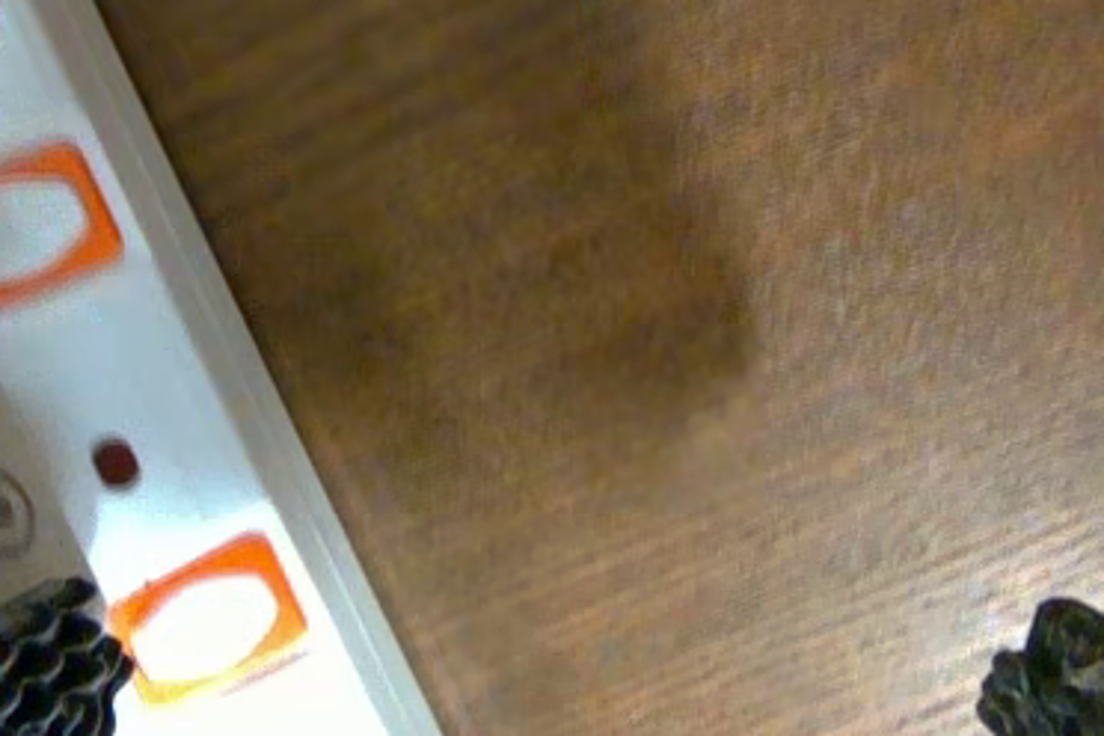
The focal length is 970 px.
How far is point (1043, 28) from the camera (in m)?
0.13
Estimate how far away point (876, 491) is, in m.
0.14
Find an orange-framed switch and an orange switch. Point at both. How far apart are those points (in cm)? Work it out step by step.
Orange-framed switch: at (230, 586), depth: about 12.1 cm
Orange switch: at (13, 230), depth: about 11.7 cm
Offset across the image: about 5.1 cm
Depth offset = 12.1 - 11.7 = 0.4 cm
Straight-line distance = sqrt(offset across the image^2 + depth offset^2) = sqrt(5.1^2 + 0.4^2) = 5.1 cm
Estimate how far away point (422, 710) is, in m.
0.14
